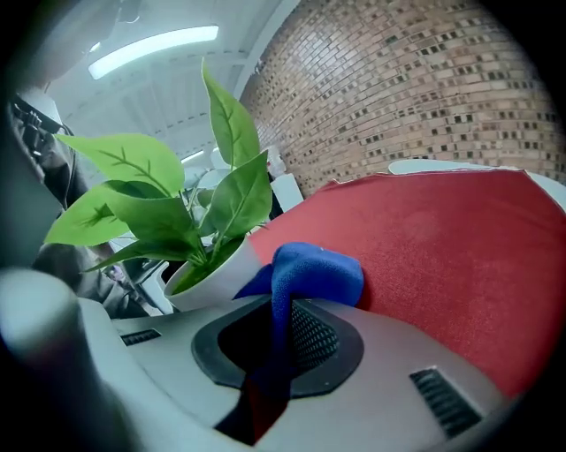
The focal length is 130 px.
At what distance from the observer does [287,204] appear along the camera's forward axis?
7.653 ft

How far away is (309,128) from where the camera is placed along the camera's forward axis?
1582 millimetres

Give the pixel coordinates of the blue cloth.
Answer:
(312,274)

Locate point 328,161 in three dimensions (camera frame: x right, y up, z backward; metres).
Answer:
(0.658, 0.924, -1.696)

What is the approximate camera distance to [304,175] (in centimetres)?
220.8

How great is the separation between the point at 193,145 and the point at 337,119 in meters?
5.100

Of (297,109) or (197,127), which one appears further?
(197,127)

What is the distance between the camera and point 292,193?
2.306m

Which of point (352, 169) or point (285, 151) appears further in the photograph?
point (285, 151)

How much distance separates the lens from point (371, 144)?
112.4 centimetres

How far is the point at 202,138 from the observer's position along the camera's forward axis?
3932 millimetres

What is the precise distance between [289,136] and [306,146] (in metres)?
0.381

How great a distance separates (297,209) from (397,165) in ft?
3.048

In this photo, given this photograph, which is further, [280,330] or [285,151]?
[285,151]

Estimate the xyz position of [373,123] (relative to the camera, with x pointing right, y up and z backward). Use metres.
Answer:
(0.922, 1.052, -0.974)

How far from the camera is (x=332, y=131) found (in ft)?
4.508

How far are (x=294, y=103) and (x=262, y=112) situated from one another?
87.3cm

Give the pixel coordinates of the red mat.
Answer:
(442, 257)

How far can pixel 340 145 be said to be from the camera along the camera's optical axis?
4.625 ft
